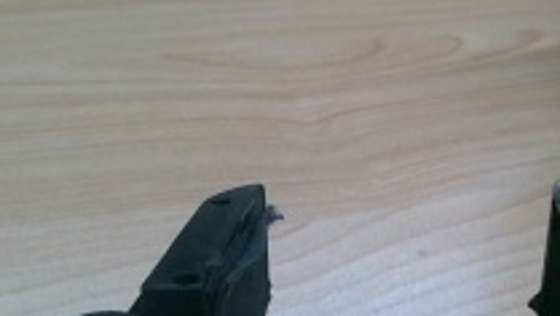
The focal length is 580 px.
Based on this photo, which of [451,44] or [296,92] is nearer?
[296,92]

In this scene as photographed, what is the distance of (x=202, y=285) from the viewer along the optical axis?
0.232 ft

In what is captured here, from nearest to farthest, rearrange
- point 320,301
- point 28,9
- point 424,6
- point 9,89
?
point 320,301
point 9,89
point 28,9
point 424,6

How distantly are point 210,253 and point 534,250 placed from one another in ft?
0.535

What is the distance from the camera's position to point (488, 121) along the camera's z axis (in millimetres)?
248

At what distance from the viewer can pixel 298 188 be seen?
213mm

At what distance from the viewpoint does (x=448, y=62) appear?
0.894ft

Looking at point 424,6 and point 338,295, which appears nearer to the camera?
point 338,295

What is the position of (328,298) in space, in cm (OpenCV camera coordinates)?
(1.6, 4.5, 18.4)

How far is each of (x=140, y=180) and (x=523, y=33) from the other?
0.210m

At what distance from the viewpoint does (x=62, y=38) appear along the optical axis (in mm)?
256

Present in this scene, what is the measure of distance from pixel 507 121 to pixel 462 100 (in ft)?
0.073

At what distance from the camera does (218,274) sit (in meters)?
0.075

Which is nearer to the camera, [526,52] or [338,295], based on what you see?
[338,295]

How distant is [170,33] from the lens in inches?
10.45

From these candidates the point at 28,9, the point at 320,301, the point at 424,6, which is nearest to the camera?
the point at 320,301

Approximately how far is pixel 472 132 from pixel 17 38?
0.191m

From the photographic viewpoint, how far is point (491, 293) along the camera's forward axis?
7.47 inches

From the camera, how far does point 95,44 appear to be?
0.256 metres

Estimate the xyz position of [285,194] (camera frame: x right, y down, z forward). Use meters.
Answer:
(0.002, 0.013, 0.211)

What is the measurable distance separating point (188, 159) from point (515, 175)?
12.9 centimetres

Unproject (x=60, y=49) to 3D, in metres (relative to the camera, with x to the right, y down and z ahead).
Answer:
(-0.088, -0.043, 0.251)
